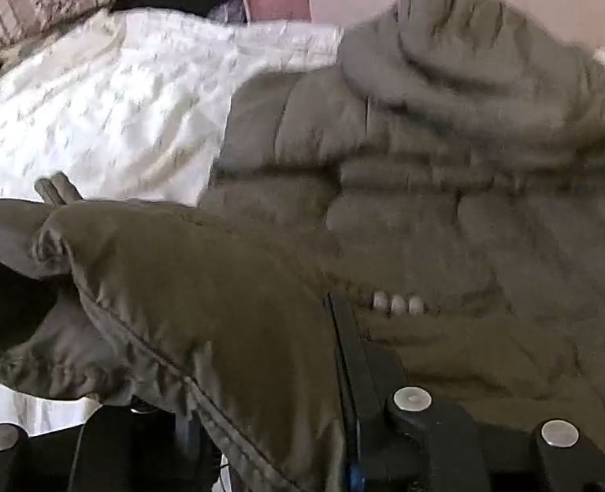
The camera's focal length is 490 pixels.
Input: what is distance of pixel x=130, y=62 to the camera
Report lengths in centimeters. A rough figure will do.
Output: 64 cm
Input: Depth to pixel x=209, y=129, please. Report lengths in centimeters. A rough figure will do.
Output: 50 cm
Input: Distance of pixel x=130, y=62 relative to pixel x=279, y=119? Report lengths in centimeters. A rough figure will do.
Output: 38 cm
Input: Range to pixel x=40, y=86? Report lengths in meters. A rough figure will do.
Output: 0.61 m
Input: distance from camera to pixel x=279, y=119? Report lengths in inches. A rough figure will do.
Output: 16 in
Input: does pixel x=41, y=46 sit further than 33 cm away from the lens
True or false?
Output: true
